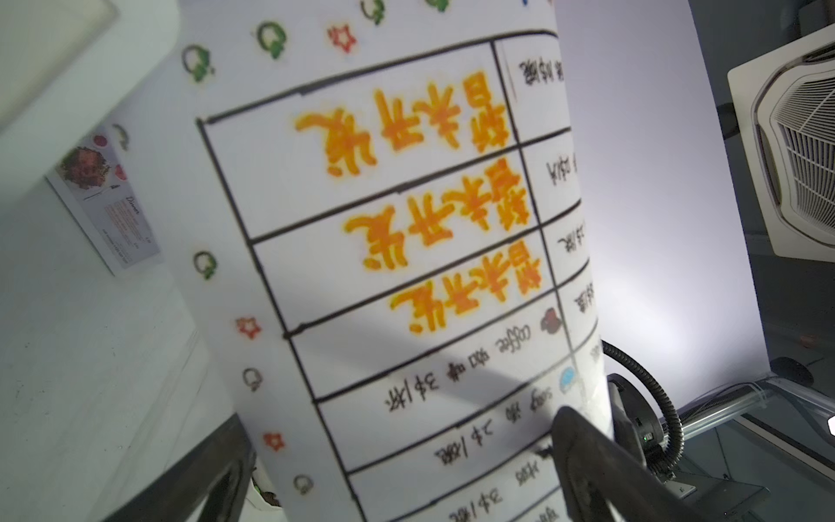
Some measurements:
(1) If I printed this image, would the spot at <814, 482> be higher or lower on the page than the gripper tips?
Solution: Lower.
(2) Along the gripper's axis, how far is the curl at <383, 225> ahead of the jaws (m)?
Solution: About 0.01 metres.
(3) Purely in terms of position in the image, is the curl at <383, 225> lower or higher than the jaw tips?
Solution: Higher.
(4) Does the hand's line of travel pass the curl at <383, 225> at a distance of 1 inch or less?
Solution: No.
